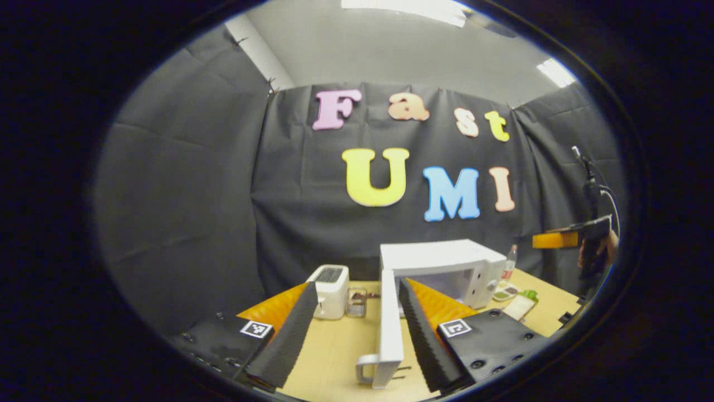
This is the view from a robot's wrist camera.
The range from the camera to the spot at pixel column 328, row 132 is 93 cm.
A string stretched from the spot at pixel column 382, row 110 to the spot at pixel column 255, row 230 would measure 108 cm.
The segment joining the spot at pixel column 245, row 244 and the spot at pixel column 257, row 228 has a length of 14 cm.
